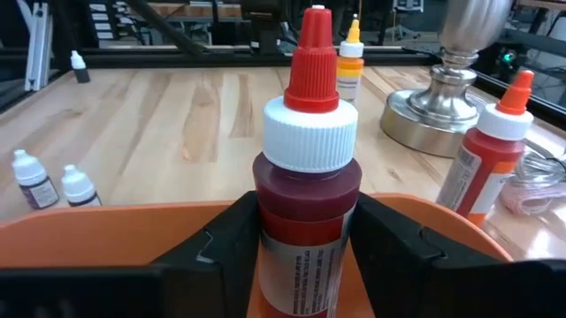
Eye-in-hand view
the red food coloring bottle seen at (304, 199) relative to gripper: Left by 4 millimetres / up by 17 millimetres / back by 25 millimetres
